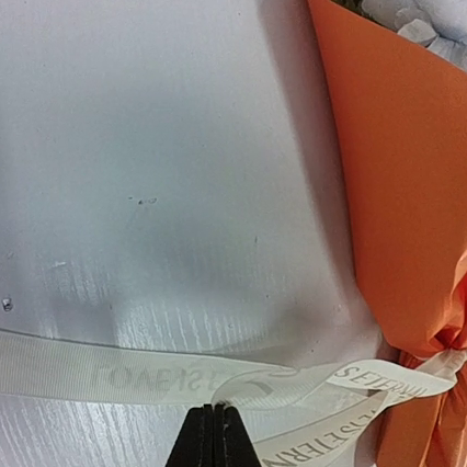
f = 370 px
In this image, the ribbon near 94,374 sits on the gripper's left.
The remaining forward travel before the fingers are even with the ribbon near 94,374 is 3.0 centimeters.
